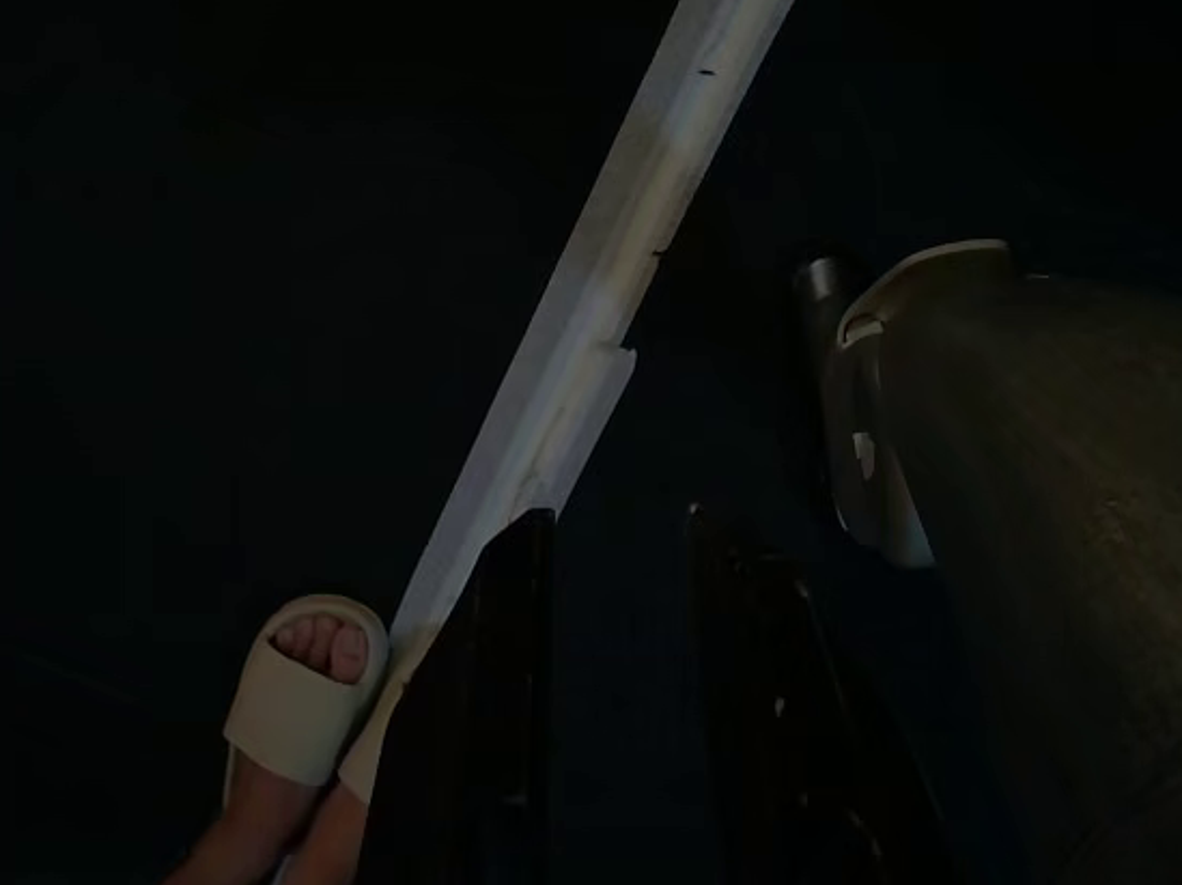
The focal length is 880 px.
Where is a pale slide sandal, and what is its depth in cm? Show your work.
Position in the image: (304, 696)
Edge pixels: (242, 678), (348, 731)
Apparent span = √((348 − 242)² + (731 − 678)²) = 119 px
Actual span ≈ 9.5 cm
Distance from the camera = focal length × actual span / apparent span = 880 × 9.5 / 119 = 70.3 cm
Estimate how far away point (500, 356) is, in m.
0.622
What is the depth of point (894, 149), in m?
0.557
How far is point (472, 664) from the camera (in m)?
0.075
